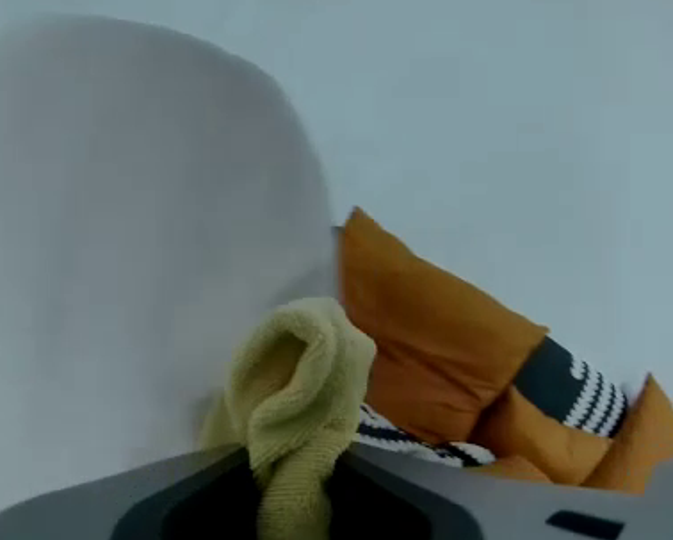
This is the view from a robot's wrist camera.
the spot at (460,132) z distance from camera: 67 cm.
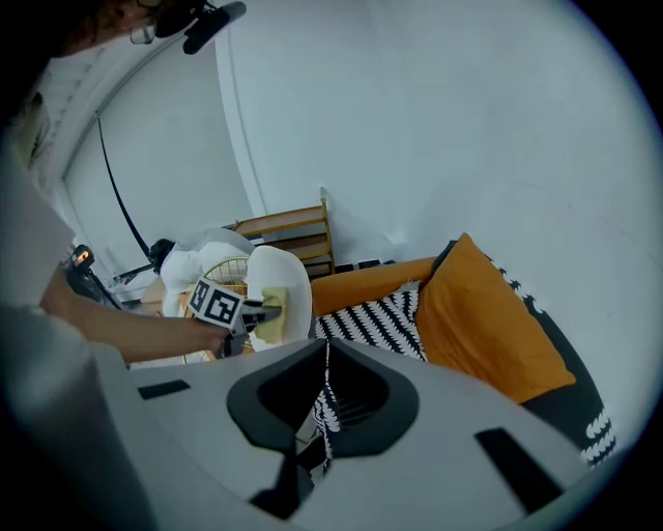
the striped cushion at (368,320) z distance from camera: 60 cm.
